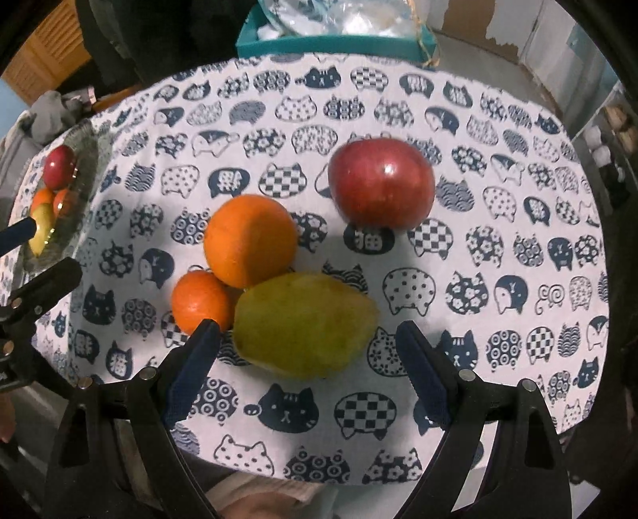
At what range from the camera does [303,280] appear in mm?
129

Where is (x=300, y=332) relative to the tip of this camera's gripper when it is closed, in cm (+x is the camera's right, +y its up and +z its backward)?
(-0.5, 0.2, 1.7)

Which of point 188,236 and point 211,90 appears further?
point 211,90

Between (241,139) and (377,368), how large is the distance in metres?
0.23

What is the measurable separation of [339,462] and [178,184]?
264mm

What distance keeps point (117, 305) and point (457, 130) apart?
37.7cm

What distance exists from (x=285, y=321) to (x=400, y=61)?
297 millimetres

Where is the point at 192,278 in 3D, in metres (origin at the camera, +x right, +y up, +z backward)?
(-0.075, -0.013, -0.148)

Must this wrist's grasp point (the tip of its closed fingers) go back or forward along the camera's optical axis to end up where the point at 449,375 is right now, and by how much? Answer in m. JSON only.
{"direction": "back", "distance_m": 0.061}

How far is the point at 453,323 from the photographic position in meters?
0.16

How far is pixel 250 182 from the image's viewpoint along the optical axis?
20.6 centimetres

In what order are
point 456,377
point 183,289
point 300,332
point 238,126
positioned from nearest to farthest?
point 456,377, point 300,332, point 183,289, point 238,126

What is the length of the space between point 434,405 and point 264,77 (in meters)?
0.31

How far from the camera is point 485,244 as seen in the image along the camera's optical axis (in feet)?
0.56

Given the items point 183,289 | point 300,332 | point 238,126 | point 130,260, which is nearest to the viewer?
point 300,332

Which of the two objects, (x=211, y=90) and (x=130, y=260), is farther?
(x=211, y=90)

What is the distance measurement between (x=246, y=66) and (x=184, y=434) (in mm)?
374

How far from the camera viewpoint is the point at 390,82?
207 millimetres

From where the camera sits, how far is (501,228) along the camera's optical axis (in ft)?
0.57

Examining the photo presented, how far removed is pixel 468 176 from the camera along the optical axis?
189mm

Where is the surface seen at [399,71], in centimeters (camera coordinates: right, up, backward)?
(10.2, 21.0, -20.4)

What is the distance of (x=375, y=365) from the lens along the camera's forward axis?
0.15 meters

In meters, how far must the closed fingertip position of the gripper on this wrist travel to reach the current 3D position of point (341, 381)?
0.05

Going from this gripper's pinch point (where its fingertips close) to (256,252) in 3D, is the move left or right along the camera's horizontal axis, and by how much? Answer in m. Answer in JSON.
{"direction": "left", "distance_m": 0.031}

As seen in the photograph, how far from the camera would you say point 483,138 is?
0.19 meters

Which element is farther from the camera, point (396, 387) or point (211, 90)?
point (211, 90)

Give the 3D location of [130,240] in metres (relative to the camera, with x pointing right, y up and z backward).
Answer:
(-0.170, 0.017, -0.190)
